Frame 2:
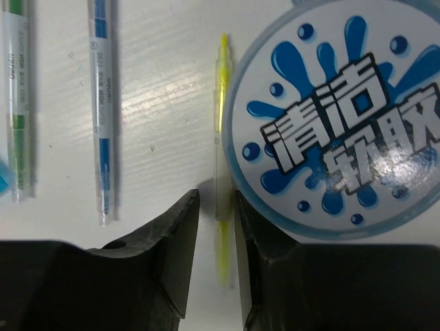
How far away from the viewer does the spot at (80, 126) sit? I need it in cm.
14.7 centimeters.
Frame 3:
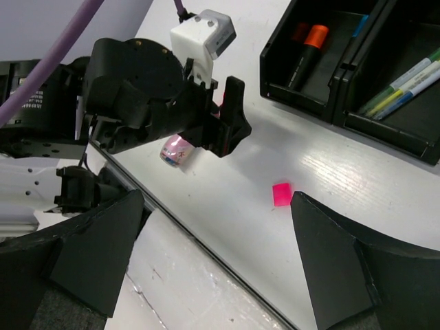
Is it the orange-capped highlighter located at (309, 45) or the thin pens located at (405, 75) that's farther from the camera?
The orange-capped highlighter.
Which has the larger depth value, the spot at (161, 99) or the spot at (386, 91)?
The spot at (386, 91).
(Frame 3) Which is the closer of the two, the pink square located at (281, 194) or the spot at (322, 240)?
The spot at (322, 240).
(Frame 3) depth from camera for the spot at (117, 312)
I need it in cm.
52.0 centimeters.
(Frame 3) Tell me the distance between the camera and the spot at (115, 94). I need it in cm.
21.3 centimeters.
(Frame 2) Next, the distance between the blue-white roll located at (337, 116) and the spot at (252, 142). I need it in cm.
2.2 centimeters.
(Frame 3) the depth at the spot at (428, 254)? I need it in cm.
6.5 centimeters.
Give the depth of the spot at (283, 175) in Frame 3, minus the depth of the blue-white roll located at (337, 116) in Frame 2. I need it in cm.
33.0 centimeters.
